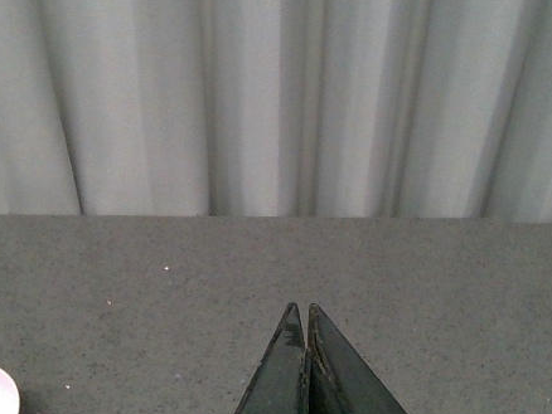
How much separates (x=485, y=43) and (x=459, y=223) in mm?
233

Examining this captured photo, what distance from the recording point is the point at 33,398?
1.372ft

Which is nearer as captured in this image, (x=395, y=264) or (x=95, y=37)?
(x=95, y=37)

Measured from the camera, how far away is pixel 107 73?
569 mm

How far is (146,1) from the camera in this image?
52.4 cm

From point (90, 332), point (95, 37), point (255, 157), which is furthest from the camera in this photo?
point (255, 157)

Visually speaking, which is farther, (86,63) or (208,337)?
(86,63)

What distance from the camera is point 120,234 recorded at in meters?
0.63

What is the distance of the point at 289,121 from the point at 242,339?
0.28 m

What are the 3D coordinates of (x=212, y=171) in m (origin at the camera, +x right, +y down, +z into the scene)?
(-0.087, -0.048, 0.678)

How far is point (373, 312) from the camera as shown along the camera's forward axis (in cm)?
52.5

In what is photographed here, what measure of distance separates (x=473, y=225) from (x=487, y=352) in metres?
0.23

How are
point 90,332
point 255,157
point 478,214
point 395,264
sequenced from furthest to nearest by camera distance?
point 478,214, point 255,157, point 395,264, point 90,332

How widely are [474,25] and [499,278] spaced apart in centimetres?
29.0

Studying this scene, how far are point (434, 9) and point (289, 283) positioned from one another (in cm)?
36.4

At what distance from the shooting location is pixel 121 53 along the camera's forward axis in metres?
0.55

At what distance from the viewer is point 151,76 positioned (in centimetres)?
56.7

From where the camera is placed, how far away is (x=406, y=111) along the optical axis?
65.9 cm

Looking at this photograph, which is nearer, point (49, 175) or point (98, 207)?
point (49, 175)

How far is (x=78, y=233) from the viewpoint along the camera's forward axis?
0.63 metres

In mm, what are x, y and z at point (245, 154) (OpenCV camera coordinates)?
(-41, -68, 648)

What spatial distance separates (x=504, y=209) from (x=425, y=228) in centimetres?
15.0

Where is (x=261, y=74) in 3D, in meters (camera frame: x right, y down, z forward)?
(-0.018, -0.155, 0.586)
